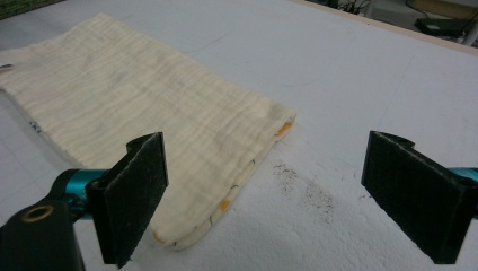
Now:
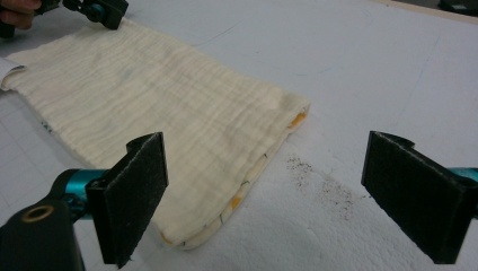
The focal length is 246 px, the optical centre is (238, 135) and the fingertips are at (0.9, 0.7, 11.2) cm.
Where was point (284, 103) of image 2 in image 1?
[271, 112]
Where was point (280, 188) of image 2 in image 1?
[266, 192]
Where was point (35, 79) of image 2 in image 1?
[23, 79]
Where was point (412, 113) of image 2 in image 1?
[388, 124]
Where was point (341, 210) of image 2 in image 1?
[322, 214]
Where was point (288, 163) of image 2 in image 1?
[274, 169]
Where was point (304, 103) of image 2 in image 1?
[291, 113]
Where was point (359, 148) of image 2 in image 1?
[340, 156]
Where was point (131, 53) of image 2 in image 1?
[123, 57]
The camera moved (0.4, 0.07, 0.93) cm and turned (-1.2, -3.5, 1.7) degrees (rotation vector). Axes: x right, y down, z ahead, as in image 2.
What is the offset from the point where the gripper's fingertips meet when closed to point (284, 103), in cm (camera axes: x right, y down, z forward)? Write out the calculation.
Same point in image 1: (271, 112)
Lens distortion: small
Corrected for the turn = (271, 112) rotated by (1.2, 3.5, -1.7) degrees = (286, 105)
Shift in x = 286 − 284 = 2 px, too small to triangulate
Depth by eye ≈ 20.0 cm
Right of the camera = (x − centre x) × depth / focal length = (284 − 238) × 20.0 / 246 = 3.7 cm
Down from the camera = (y − centre y) × depth / focal length = (103 − 135) × 20.0 / 246 = -2.6 cm
Offset = (right, down, depth) − fingertips = (3.7, -2.6, 20.0) − (0.9, 0.7, 11.2) = (2.8, -3.3, 8.8) cm
Would the fingertips close on that exact spot? no
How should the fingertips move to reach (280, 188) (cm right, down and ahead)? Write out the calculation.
Same point in image 1: (266, 192)
Lens distortion: small
Corrected for the turn = (266, 192) rotated by (1.2, 3.5, -1.7) degrees = (283, 186)
Shift in x = 283 − 280 = 3 px, too small to triangulate
Depth by eye ≈ 15.8 cm
Right of the camera = (x − centre x) × depth / focal length = (280 − 238) × 15.8 / 246 = 2.7 cm
Down from the camera = (y − centre y) × depth / focal length = (188 − 135) × 15.8 / 246 = 3.4 cm
Offset = (right, down, depth) − fingertips = (2.7, 3.4, 15.8) − (0.9, 0.7, 11.2) = (1.8, 2.7, 4.6) cm
Would the fingertips close on that exact spot? no
